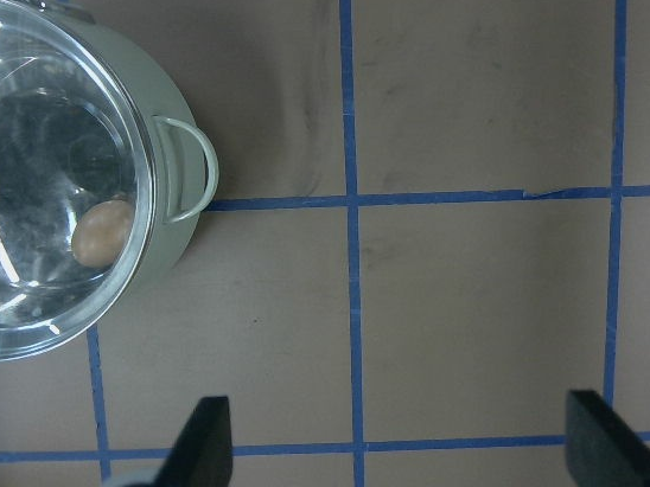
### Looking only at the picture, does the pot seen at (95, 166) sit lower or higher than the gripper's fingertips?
In the picture, the pot seen at (95, 166) appears higher than the gripper's fingertips.

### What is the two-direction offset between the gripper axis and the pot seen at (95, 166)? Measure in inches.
You'd move 8.8 in to the left and 2.4 in up.

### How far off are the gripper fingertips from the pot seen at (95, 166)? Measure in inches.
Around 14.8 in, I'd say.

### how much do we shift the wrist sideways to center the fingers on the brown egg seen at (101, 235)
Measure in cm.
Estimate: 20.6 cm to the left.

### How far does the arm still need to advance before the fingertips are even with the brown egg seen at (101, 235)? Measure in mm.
Still 264 mm.

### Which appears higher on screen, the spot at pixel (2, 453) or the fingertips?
The fingertips are higher in the photo.

